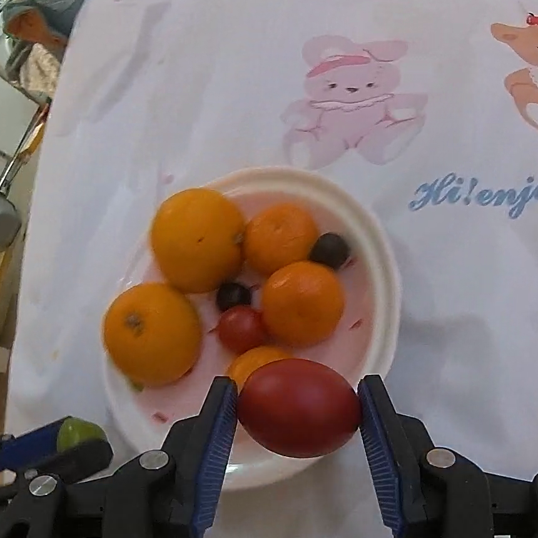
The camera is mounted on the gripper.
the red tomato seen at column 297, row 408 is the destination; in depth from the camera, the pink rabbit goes closer
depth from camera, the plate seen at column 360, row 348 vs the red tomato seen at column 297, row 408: farther
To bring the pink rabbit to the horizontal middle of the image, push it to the left.
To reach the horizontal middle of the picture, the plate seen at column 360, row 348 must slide left.
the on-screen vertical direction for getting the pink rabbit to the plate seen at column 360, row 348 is down
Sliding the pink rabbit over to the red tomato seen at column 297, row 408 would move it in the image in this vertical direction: down.
